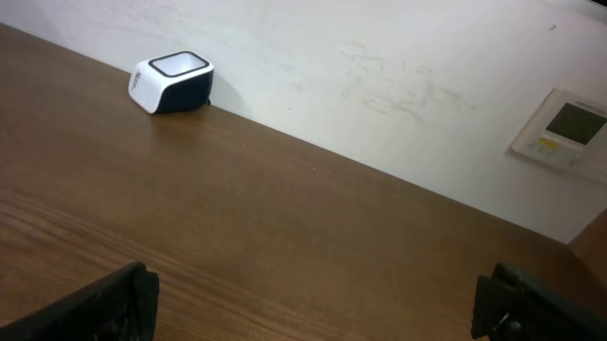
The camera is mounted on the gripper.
Q1. What is the distance between point 188,202 and point 535,214, measured point to point? (Unit: centimeters) Round it. Number only.
A1. 69

Q2. What distance separates point 587,52 from the camera? (Unit: centimeters) Round it. Number only.
A2. 51

Q3. Looking at this photo, is point 59,54 farther from the camera than point 545,294? Answer yes or no.
A3. yes

Q4. how much further is point 535,214 than point 188,202 from the cam
(Unit: centimeters) Round it. Number only.
A4. 28

Q5. Find the distance between point 588,258 and the camera. (Unit: centimeters) Round it. Number only.
A5. 61

Q6. In this picture, how far from the camera is point 505,171? (Unit: centimeters) Round it. Number only.
A6. 61

